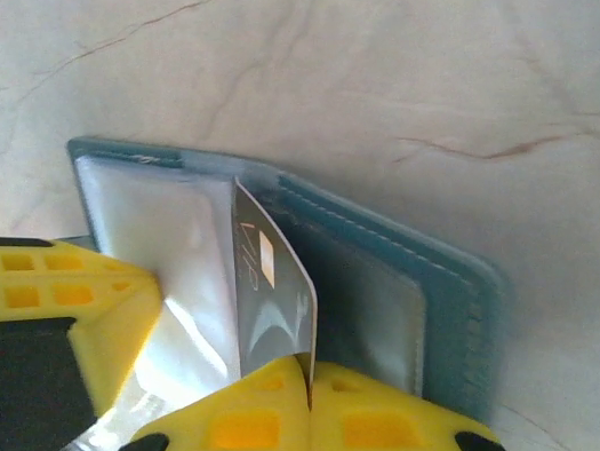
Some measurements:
[INFO] camera range to the spot at (252, 235) (millimetres): 115
[INFO] the spot at (572, 145)–the spot at (309, 421) distance (millimetres): 62
[INFO] closer to viewer the spot at (506, 295) vs the spot at (173, 325): spot at (506, 295)
[INFO] camera range to the spot at (81, 389) (millimetres): 122
[INFO] the spot at (340, 124) z-depth (millimetres): 98
